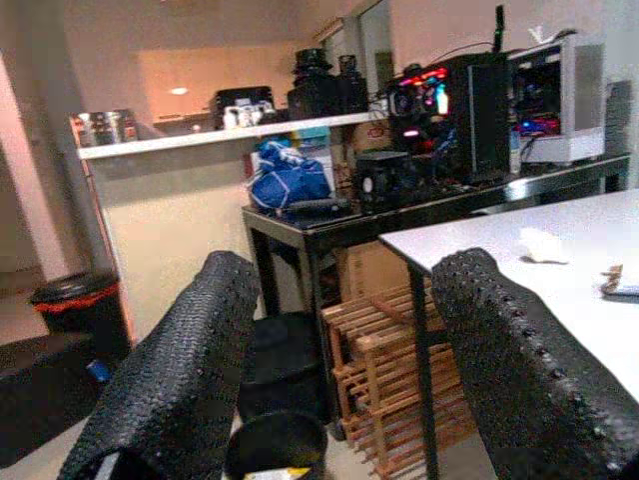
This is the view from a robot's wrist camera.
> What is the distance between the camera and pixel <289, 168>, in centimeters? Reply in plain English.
I'd say 138.2 cm.
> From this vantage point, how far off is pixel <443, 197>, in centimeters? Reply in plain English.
117.9 cm.
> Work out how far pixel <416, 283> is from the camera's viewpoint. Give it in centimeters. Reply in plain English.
Roughly 79.5 cm.
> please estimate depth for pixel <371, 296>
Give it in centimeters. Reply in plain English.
The camera is 107.4 cm from pixel <371, 296>.
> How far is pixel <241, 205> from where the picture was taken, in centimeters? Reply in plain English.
Roughly 157.6 cm.
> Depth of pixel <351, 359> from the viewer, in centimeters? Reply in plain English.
I'd say 110.3 cm.
